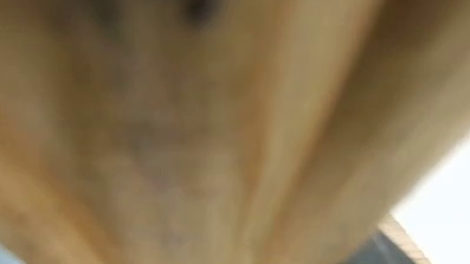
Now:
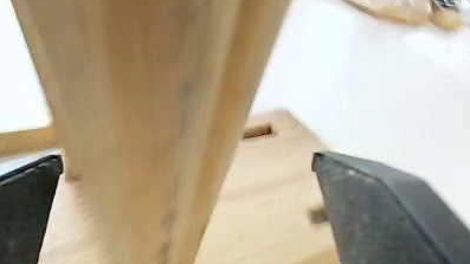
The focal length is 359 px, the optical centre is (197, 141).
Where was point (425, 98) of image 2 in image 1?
out of view
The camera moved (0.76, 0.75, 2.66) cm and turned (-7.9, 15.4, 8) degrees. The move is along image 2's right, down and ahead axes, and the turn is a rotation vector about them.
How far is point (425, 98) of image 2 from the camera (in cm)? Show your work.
Match in image 1: out of view, so can't triangulate
Depth ≈ 42.3 cm
